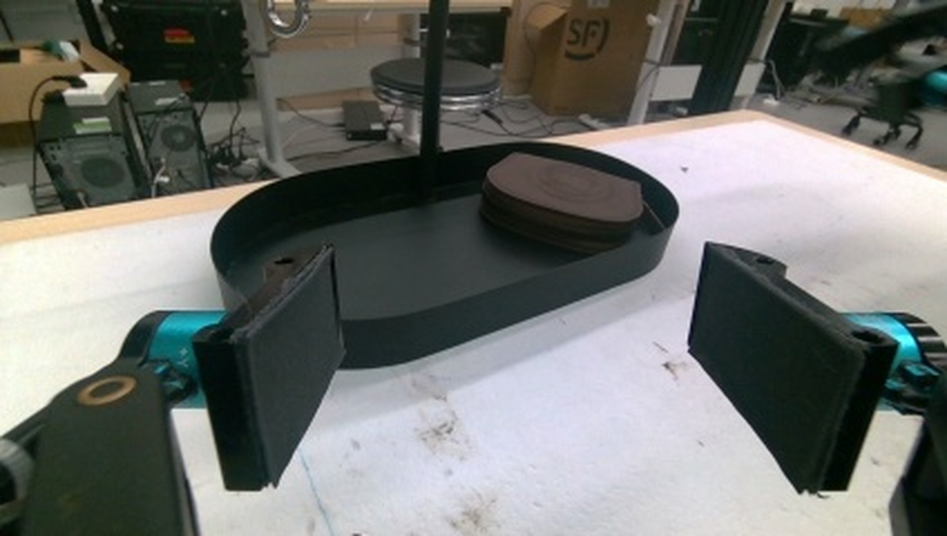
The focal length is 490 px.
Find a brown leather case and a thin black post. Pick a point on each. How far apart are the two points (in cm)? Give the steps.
Brown leather case: pixel (563, 204), depth ≈ 31.2 cm
Thin black post: pixel (432, 132), depth ≈ 33.1 cm
Offset across the image ≈ 10.0 cm
Depth offset = 33.1 - 31.2 = 1.9 cm
Straight-line distance = √(offset across the image² + depth offset²) = √(10.0² + 1.9²) = 10.2 cm
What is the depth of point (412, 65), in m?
1.198
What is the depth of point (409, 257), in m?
0.299
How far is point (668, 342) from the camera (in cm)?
25.6
